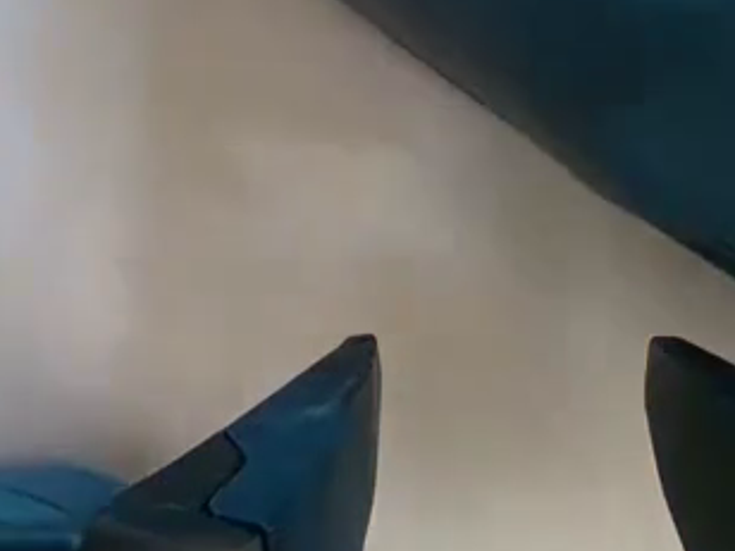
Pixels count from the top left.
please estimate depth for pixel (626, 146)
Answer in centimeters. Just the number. 11.0
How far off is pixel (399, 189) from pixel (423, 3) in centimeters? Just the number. 2.9
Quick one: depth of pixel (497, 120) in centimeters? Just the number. 11.9
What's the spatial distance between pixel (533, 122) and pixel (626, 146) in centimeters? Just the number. 1.4
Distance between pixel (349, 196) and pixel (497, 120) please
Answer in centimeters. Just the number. 2.7
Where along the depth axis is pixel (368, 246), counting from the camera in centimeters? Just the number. 12.5
